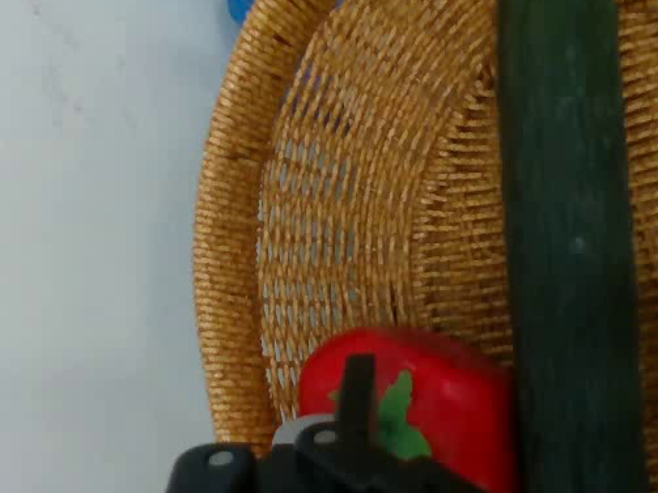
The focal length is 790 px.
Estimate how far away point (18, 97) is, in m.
0.361
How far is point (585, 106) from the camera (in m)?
0.230
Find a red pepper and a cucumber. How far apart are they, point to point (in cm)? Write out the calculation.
Red pepper: pixel (446, 403), depth: about 22.8 cm
Cucumber: pixel (569, 233), depth: about 22.4 cm
Gap across the image: about 6.0 cm
Depth gap = 22.8 - 22.4 = 0.4 cm
Total distance = sqrt(gap across the image^2 + depth gap^2) = sqrt(6.0^2 + 0.4^2) = 6.0 cm
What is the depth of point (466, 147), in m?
0.285
